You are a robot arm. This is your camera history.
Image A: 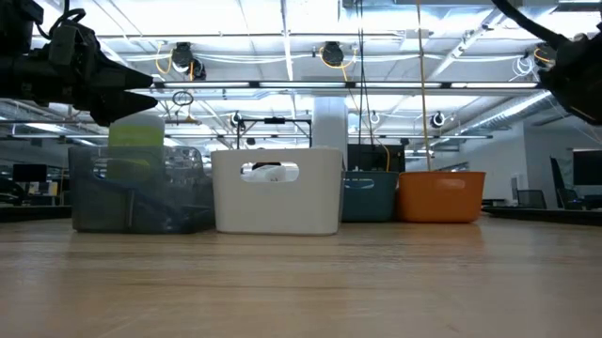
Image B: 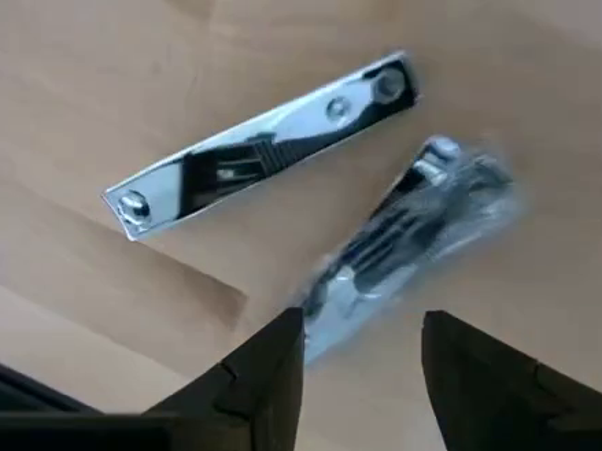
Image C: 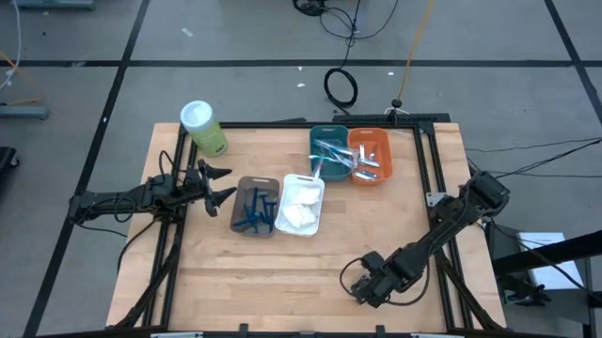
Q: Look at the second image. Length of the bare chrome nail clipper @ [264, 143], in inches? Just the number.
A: 3.1
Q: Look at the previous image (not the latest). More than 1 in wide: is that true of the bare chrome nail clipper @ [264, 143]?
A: No
